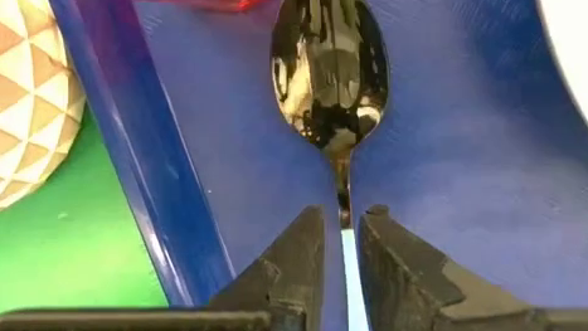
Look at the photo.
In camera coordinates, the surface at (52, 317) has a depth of 0.04 meters.
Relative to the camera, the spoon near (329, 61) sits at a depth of 0.14 meters.
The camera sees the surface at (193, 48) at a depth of 0.17 meters.
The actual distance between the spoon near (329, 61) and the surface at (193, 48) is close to 0.06 meters.
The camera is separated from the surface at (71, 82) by 0.16 meters.
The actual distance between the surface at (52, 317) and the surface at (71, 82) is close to 0.15 meters.
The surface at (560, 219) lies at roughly 0.16 meters from the camera.
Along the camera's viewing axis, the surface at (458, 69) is 0.16 meters out.
